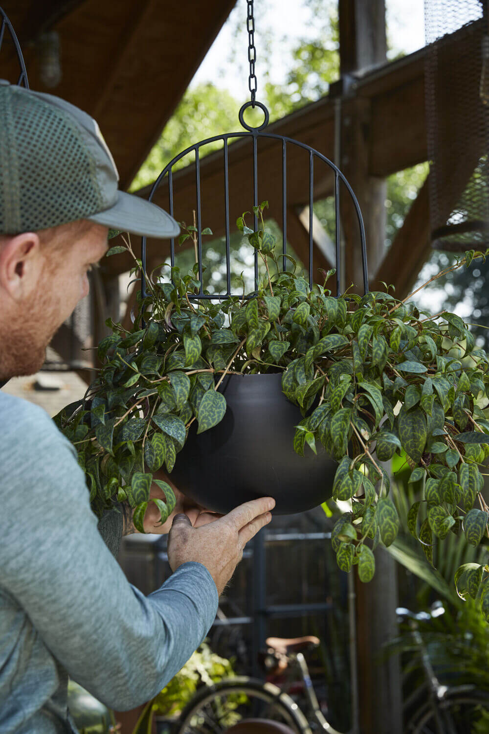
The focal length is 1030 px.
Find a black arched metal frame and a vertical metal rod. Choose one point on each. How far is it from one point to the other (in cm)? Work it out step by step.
Black arched metal frame: pixel (225, 161), depth ~ 156.8 cm
Vertical metal rod: pixel (255, 204), depth ~ 156.6 cm
Difference across the image ~ 8.1 cm
Depth difference = 156.8 - 156.6 = 0.2 cm
Straight-line distance = sqrt(difference across the image**2 + depth difference**2) = sqrt(8.1**2 + 0.2**2) = 8.1 cm
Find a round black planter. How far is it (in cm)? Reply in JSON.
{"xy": [254, 452], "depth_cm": 138.8}
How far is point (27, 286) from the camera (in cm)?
117.3
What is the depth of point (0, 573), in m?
1.088
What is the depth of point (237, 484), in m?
1.407
